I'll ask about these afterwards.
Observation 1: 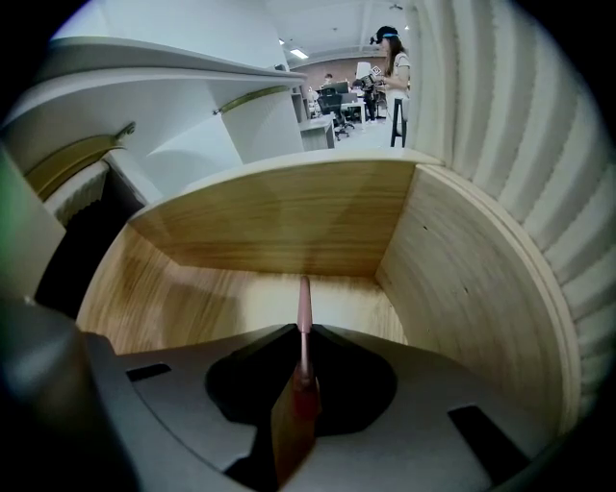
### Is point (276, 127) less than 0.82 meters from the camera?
yes

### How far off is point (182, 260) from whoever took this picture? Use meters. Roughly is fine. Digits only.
0.16

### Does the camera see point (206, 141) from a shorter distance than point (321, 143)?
yes

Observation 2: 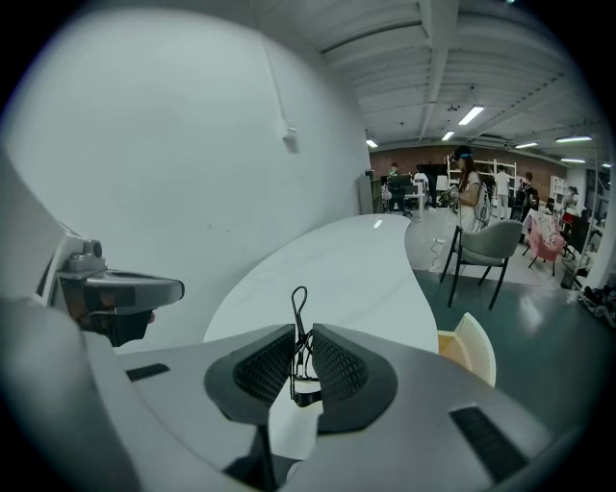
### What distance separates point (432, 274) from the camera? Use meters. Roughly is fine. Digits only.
1.27

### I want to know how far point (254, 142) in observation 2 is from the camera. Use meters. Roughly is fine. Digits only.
0.52

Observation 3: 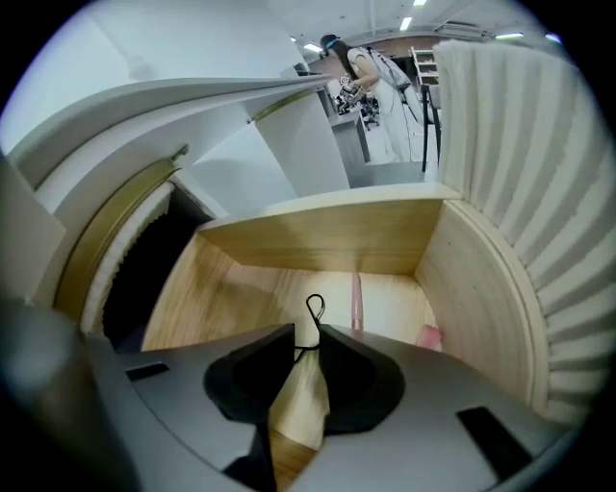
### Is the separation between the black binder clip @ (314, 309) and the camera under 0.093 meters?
no

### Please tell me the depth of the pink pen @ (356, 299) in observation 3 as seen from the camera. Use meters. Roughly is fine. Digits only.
0.14

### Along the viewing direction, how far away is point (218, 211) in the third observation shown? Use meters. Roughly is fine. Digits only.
0.19

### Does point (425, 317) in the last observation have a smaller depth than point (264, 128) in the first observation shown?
yes

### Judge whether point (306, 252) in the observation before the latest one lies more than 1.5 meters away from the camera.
no

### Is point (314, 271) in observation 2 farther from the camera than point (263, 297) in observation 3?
yes

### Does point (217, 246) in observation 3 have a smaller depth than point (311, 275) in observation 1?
no

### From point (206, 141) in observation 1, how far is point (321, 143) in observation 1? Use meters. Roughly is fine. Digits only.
0.98

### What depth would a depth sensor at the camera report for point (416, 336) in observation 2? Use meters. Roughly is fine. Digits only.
0.21

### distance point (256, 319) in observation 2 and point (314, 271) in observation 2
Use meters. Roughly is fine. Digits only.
0.23

